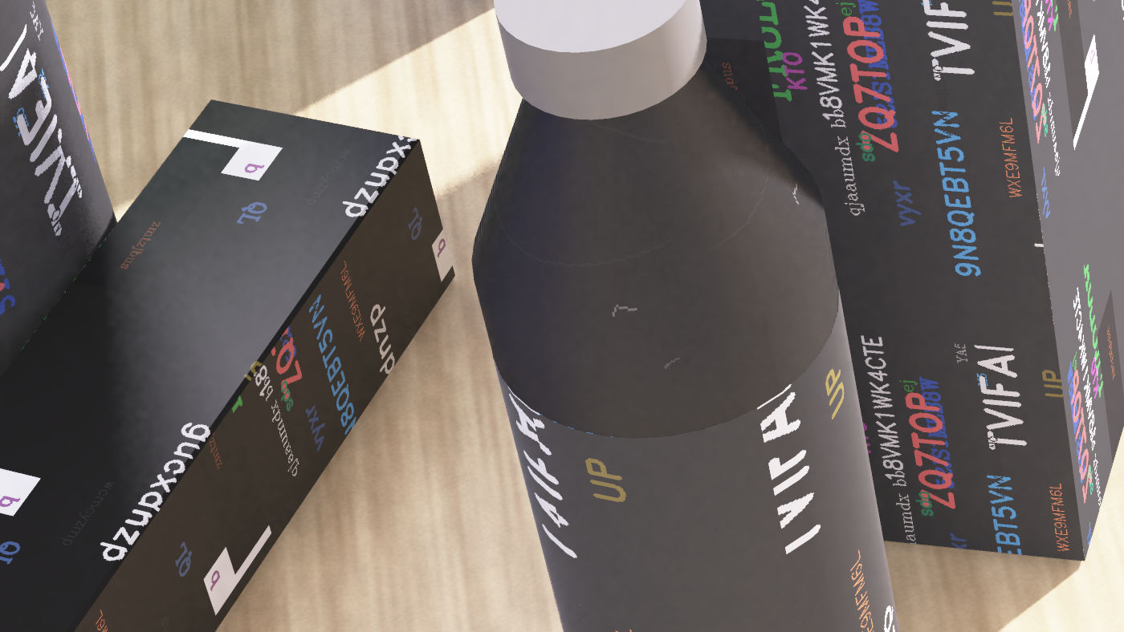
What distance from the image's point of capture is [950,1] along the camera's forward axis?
669 mm

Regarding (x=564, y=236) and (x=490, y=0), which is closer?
(x=564, y=236)

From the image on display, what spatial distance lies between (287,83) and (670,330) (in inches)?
10.48

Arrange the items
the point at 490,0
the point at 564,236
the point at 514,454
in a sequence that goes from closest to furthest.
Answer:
the point at 564,236 < the point at 514,454 < the point at 490,0

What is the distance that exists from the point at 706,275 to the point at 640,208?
0.01 m

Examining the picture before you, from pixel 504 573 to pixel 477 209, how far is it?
0.334 ft

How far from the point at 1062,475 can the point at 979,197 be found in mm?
65

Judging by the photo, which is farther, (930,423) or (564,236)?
(930,423)

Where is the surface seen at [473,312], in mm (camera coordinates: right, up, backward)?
(-17, 1, -828)

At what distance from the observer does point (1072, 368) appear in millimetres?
729

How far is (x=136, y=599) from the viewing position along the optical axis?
74.8 cm

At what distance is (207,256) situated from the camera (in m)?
0.80

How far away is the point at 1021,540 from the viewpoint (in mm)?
752

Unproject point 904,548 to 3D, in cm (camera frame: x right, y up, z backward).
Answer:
(6.1, -4.2, -76.2)

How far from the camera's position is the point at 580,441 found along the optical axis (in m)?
0.66

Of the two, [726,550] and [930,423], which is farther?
[930,423]

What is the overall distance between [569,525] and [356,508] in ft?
0.41

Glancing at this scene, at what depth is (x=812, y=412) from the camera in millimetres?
663

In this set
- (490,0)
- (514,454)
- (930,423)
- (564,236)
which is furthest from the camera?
(490,0)

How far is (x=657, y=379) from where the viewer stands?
0.64 meters

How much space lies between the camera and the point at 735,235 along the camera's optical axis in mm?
639

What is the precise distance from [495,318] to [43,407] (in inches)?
5.80

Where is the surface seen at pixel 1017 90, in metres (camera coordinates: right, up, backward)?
(0.073, 0.036, -0.678)
